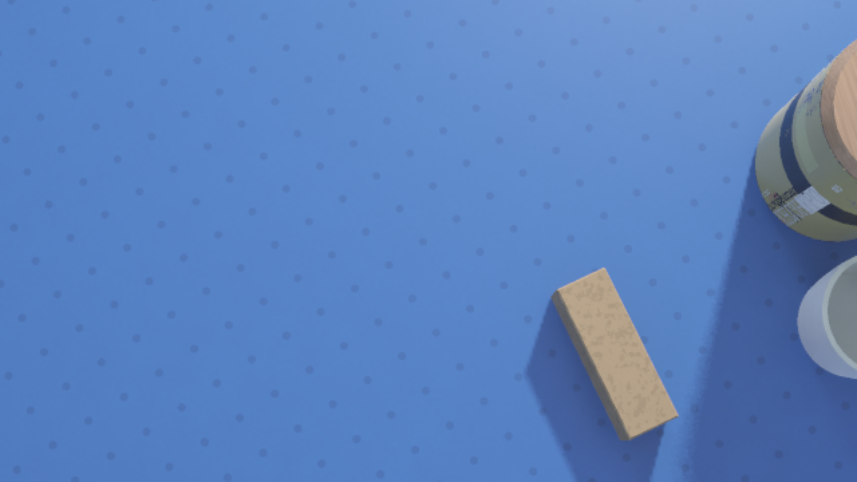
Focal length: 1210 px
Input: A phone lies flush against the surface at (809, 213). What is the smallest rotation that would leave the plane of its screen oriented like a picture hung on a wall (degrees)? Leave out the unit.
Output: 0
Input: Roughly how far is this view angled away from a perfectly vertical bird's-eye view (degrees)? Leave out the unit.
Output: 9
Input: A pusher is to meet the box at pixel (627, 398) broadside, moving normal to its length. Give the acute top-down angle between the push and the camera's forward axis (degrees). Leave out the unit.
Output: 65
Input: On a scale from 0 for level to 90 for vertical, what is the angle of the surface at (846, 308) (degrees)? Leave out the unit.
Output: 0
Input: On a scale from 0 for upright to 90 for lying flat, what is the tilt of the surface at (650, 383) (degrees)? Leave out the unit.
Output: 90
